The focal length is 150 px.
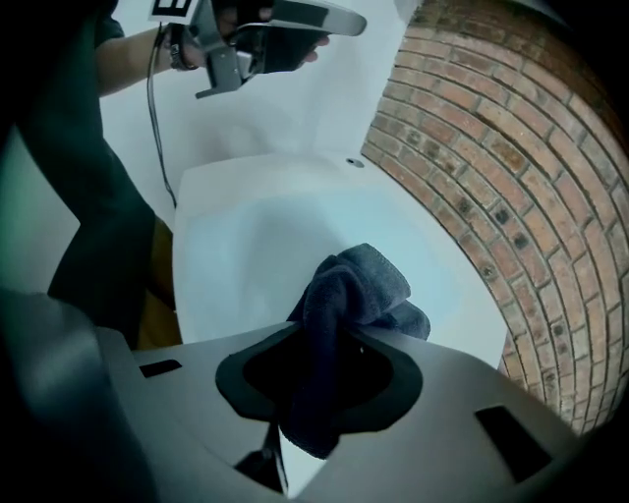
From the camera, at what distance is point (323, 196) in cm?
31.4

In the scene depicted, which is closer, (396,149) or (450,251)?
(450,251)

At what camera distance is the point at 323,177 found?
363 mm

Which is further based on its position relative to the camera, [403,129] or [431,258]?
[403,129]

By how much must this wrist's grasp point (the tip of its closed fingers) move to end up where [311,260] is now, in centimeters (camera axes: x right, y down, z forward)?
(-0.3, -3.6, 11.3)

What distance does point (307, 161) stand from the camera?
40.1cm

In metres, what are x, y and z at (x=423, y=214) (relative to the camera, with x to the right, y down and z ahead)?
(0.305, -0.100, 0.373)

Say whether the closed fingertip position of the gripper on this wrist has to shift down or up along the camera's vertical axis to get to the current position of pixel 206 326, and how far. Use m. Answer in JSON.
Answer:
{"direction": "down", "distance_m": 0.040}

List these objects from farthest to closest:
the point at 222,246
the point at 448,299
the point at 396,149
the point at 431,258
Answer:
the point at 396,149, the point at 431,258, the point at 448,299, the point at 222,246

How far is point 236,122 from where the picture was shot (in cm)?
29.9

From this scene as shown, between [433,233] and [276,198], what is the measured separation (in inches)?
15.61

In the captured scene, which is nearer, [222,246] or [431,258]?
[222,246]

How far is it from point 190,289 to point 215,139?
40.0 cm

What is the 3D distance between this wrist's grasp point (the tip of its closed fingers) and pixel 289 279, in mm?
96

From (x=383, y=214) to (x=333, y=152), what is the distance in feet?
1.073

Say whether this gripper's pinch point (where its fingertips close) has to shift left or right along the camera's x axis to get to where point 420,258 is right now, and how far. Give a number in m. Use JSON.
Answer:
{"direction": "right", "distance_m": 0.216}

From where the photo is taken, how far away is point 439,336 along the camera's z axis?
0.599ft

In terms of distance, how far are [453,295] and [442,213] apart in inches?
9.65

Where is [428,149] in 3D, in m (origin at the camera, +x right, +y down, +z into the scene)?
(0.320, -0.286, 0.321)

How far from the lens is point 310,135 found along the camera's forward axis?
1.357 feet

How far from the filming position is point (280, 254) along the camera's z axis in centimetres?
21.5

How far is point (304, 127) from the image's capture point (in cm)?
38.5

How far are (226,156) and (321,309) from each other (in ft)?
1.607

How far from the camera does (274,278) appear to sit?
0.194 meters

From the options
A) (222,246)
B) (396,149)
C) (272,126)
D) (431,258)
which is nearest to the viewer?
(222,246)

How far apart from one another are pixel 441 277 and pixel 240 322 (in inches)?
14.36

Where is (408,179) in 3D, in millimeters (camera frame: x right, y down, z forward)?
(293, -226, 411)
